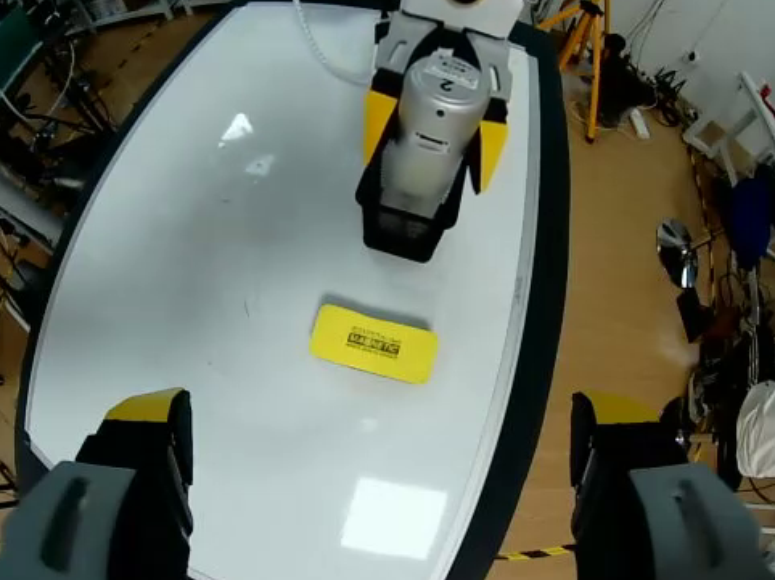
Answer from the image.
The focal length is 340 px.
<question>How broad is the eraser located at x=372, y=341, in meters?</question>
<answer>0.047 m</answer>
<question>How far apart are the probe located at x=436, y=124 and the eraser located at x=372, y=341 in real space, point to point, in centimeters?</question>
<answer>19.0 cm</answer>
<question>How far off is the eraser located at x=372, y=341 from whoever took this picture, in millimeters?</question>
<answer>287 mm</answer>
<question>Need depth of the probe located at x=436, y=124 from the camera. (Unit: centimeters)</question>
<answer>17.2 cm</answer>
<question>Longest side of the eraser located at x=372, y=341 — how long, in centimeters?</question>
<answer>11.0 cm</answer>
